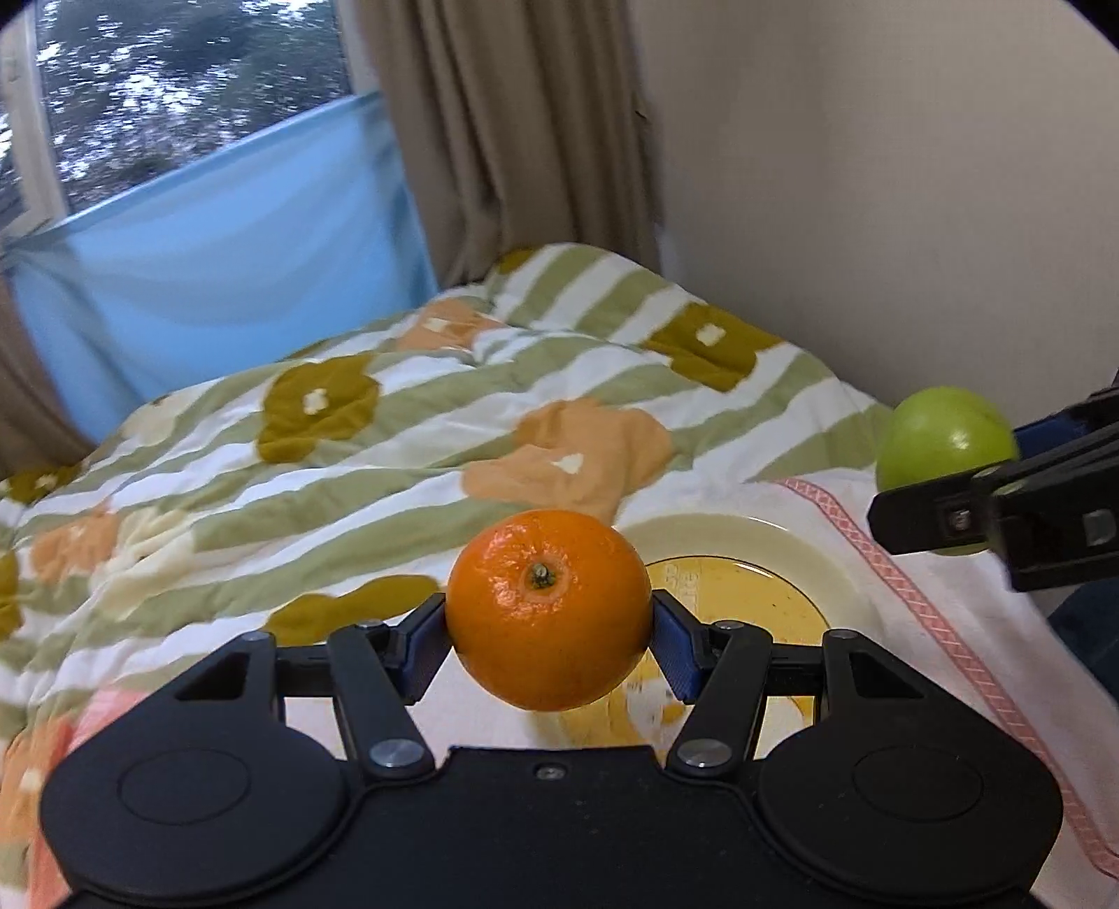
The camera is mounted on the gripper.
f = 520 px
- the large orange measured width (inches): 2.1
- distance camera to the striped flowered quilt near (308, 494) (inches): 27.8
